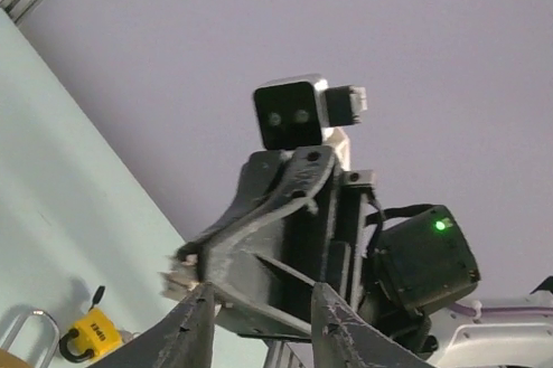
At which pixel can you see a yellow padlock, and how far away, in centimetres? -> (90, 333), 49.3 centimeters
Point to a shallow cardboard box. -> Not in view.
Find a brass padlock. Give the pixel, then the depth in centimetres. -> (10, 357), 41.4 centimeters
